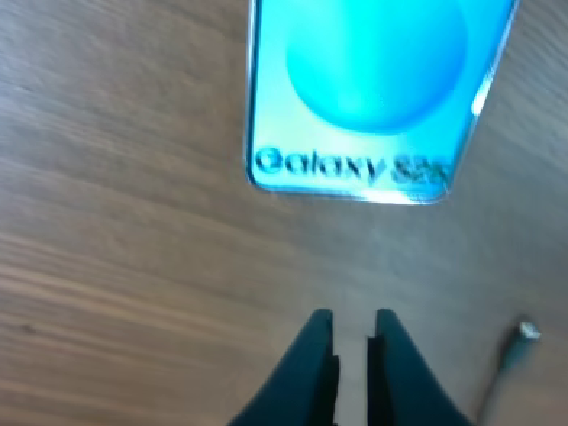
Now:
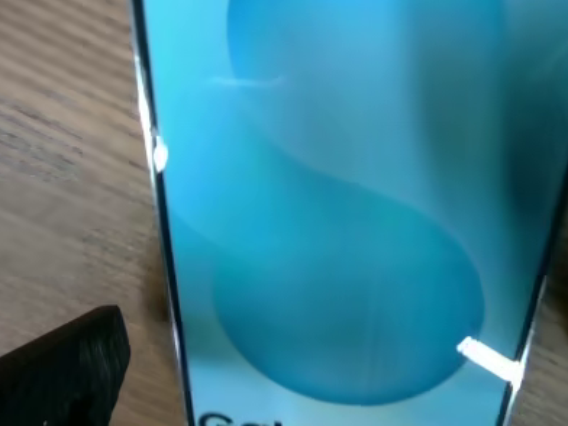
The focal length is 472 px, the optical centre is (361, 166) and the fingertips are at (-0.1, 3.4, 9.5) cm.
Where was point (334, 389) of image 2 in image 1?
[360, 118]
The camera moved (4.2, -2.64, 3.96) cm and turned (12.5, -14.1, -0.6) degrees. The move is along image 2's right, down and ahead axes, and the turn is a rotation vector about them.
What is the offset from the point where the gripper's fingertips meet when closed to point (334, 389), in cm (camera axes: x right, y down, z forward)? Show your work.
In image 1: (360, 118)
Lens distortion: small
With the camera's turn undone = (360, 118) rotated by (-12.5, 14.1, 0.6) degrees = (479, 223)
Shift in y = 223 − 389 = -166 px
Pixels from centre = 223 − 166 = 57 px
Depth = (focal length × move down − pixels from centre × move ahead) / shift = (472 × (-2.64) − 57 × 3.96) / (-166) = (-1246.08 − 225.72) / (-166) = -1471.8 / (-166) = 8.9 cm
Right of the camera = (x − centre x) × depth / focal length = (334 − 361) × 8.9 / 472 = -0.5 cm
Down from the camera = (y − centre y) × depth / focal length = (389 − 166) × 8.9 / 472 = 4.2 cm
Offset = (right, down, depth) − fingertips = (-0.5, 4.2, 8.9) − (-0.1, 3.4, 9.5) = (-0.4, 0.8, -0.6) cm
Would the fingertips close on that exact spot? yes
